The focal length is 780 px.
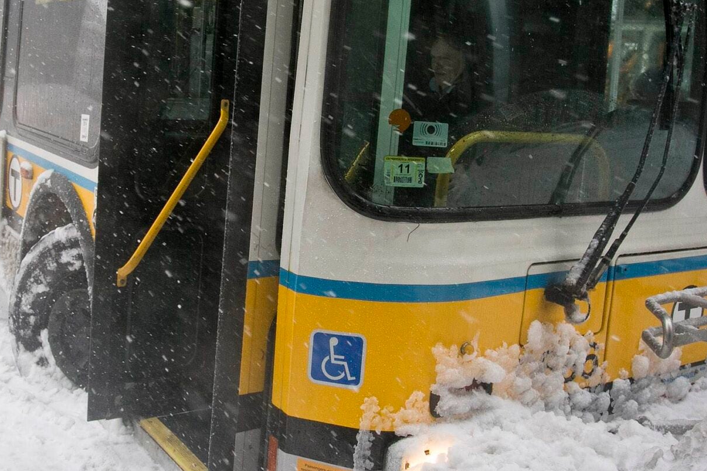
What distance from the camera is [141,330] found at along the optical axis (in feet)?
10.4

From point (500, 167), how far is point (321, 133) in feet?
2.04

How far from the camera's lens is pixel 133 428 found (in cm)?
371

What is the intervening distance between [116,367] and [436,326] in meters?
1.36

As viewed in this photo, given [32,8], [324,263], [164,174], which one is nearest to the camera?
[324,263]

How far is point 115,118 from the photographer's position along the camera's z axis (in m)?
2.77

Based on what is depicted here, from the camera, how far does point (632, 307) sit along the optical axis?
2.85m

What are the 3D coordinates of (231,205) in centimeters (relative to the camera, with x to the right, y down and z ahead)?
(-38, -9, 237)

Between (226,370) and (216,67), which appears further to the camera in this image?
(216,67)

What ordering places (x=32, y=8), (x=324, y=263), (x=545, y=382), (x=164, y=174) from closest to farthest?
(x=324, y=263) < (x=545, y=382) < (x=164, y=174) < (x=32, y=8)

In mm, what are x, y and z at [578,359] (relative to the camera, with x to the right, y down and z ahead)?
(711, 390, 2684)

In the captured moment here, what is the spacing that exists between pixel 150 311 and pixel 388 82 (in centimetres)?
155

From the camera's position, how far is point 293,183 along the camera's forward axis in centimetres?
223

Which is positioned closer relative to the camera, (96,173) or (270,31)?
(270,31)

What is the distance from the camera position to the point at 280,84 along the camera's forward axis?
2.28 metres

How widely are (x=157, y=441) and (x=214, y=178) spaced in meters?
1.22

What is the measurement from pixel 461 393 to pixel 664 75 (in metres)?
1.21

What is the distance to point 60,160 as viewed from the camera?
145 inches

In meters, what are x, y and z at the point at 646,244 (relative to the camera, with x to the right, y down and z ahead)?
(0.99, 0.02, 2.85)

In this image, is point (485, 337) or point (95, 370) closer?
point (485, 337)

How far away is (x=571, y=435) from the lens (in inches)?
99.0

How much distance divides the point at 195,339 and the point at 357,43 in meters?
1.63

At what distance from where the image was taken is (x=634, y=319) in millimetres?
2879
